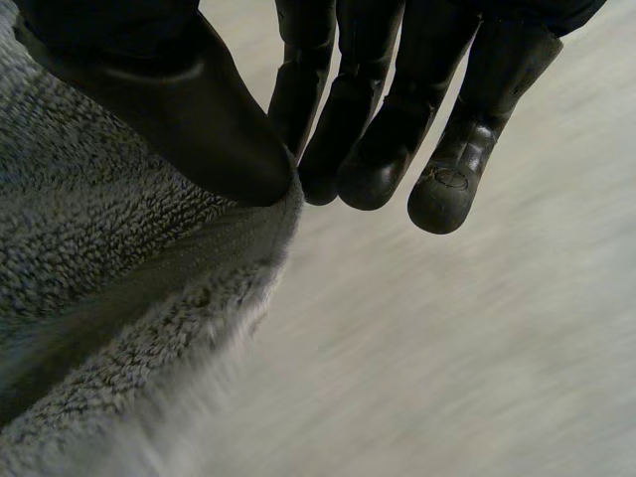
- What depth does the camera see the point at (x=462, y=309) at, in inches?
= 20.9
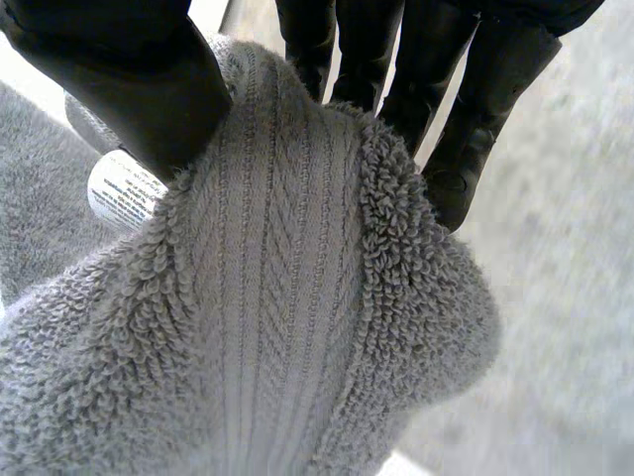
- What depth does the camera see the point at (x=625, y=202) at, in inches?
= 19.3
